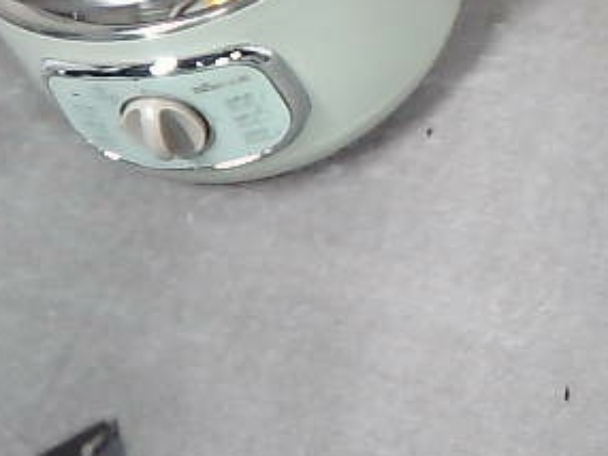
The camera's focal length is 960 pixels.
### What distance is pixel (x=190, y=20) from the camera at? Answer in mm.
That's 416 mm.

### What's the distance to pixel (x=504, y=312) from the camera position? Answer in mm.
That's 447 mm.

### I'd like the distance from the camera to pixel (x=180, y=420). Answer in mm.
Roughly 472 mm.

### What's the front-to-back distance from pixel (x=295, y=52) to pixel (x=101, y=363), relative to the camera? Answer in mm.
The gap is 67 mm.

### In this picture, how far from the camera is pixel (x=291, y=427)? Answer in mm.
Depth: 452 mm.

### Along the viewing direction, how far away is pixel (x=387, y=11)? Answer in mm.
It's 452 mm away.

